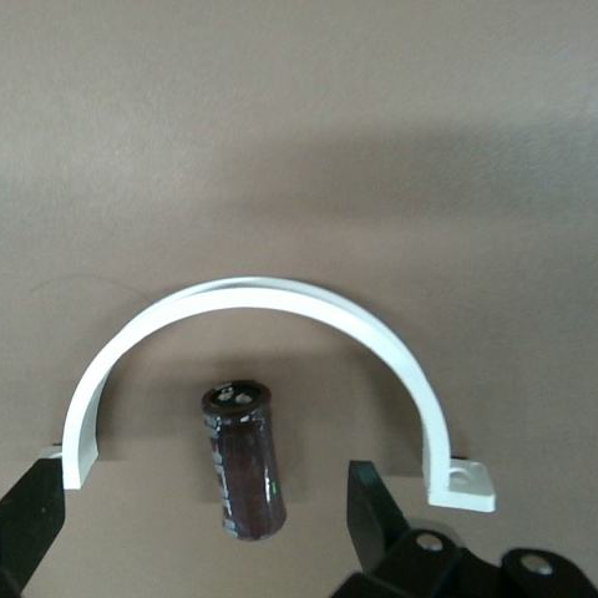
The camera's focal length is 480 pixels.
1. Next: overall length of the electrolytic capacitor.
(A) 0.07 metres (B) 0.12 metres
A
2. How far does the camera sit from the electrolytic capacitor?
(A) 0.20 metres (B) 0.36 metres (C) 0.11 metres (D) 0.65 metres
A
